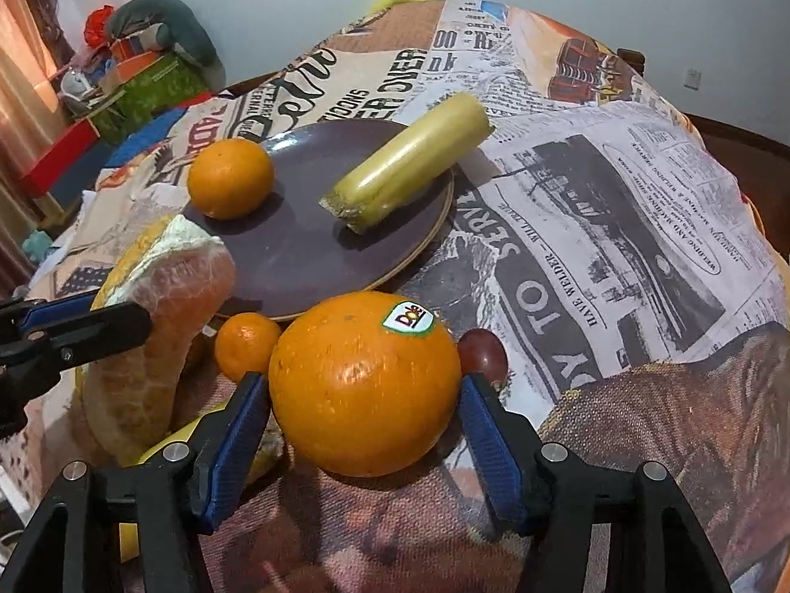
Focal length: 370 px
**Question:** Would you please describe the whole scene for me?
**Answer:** A gripper with black and blue fingers is around a big orange fruit with a sticker, above a cloth printed like newspaper. Nearby are a dark plate holding a small orange fruit and a yellow-green stalk, along with a partly peeled citrus piece, another small orange fruit and a dark red fruit. Colourful clutter and a pale wall are in the background.

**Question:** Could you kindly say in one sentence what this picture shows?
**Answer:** A gripper is positioned around a large orange fruit, with other fruit and a plate on a printed cloth.

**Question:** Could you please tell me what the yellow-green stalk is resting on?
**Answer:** The yellow-green stalk is resting on the dark round plate.

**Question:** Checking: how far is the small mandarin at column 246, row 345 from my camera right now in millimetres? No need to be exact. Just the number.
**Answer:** 149

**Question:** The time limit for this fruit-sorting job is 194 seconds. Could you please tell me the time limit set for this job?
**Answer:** 194 seconds

